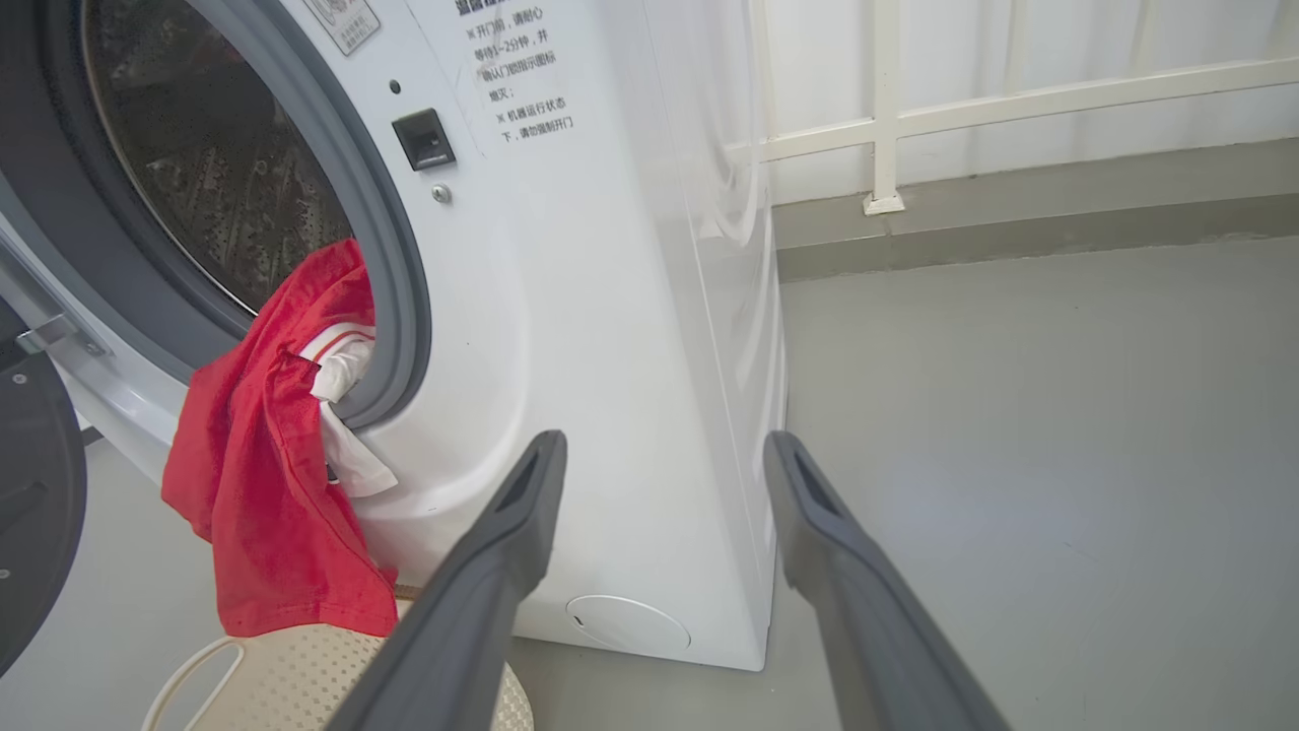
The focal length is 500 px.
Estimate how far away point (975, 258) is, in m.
0.83
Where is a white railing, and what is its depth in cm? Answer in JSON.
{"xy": [877, 130], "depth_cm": 84.8}
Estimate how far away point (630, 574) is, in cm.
35.2
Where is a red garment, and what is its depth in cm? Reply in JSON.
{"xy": [250, 490], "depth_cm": 35.3}
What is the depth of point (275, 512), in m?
0.37
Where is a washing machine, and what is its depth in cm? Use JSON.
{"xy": [511, 138], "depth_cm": 18.2}
